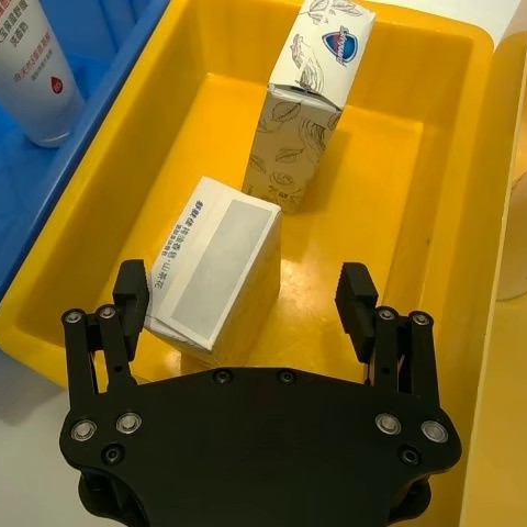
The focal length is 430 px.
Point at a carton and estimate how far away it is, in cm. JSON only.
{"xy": [317, 65], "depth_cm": 17.2}
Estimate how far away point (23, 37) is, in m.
0.228
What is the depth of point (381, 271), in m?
0.245
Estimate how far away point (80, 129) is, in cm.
22.6
